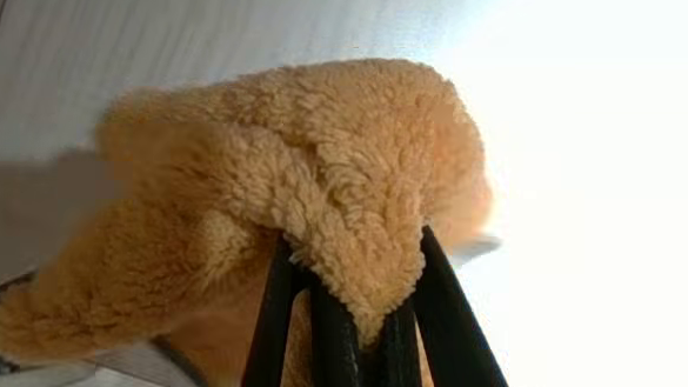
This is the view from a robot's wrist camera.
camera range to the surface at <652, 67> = 46 centimeters
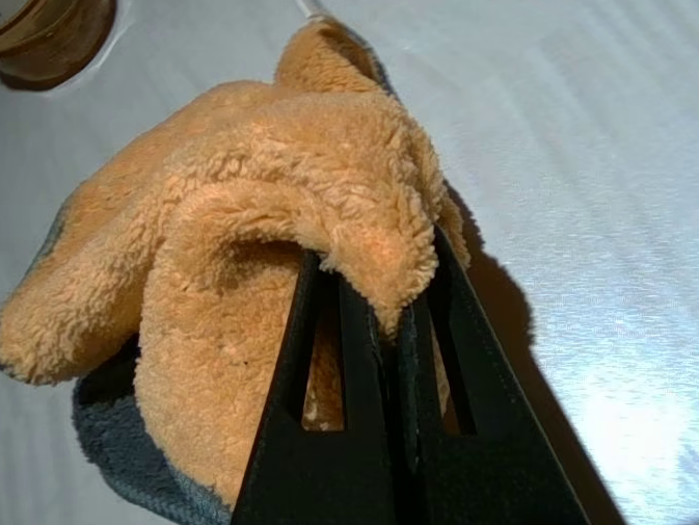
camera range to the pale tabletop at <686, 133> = 19 centimeters
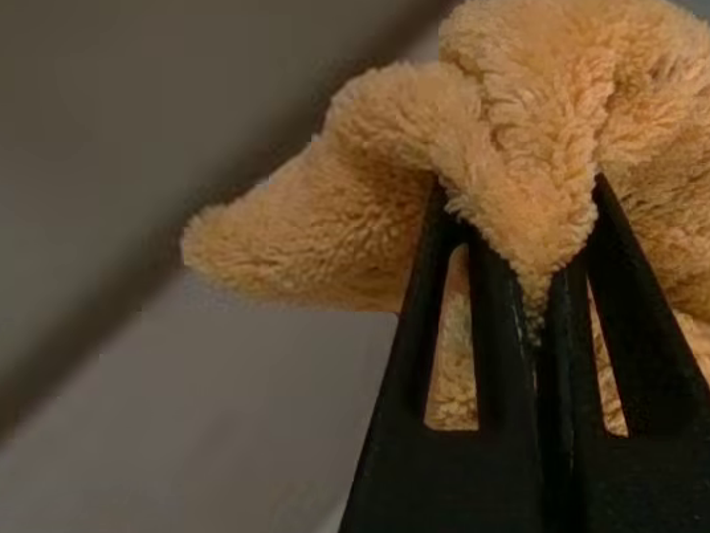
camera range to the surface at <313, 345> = 36 centimeters
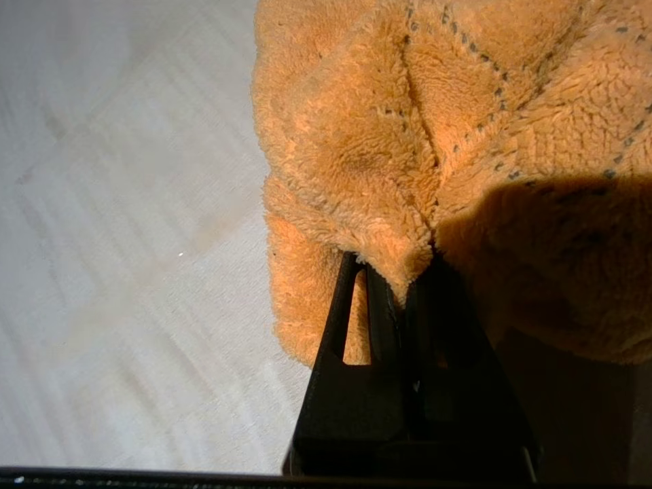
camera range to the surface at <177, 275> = 17 centimeters
